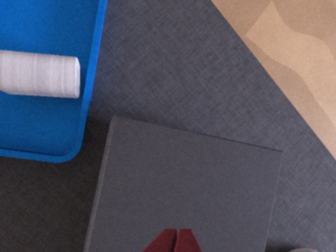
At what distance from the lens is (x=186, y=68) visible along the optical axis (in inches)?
10.41

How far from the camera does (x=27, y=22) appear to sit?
0.24 m

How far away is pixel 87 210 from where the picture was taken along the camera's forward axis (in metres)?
0.25

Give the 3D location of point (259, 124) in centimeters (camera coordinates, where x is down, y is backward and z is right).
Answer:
(-0.1, -27.6, 7.8)

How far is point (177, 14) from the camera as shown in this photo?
10.39 inches

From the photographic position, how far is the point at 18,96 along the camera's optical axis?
0.24 m

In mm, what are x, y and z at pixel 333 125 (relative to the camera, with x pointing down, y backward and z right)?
(-1, -290, 151)

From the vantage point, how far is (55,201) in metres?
0.24

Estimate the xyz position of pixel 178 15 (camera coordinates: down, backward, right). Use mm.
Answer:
(-86, -264, 8)

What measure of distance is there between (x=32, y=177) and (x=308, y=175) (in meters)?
0.22

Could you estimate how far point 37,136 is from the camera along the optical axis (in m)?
0.24

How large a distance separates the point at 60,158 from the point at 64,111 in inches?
1.42

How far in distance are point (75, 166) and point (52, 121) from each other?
3.6 centimetres

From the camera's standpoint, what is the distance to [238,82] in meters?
0.27

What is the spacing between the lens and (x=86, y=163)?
249 mm
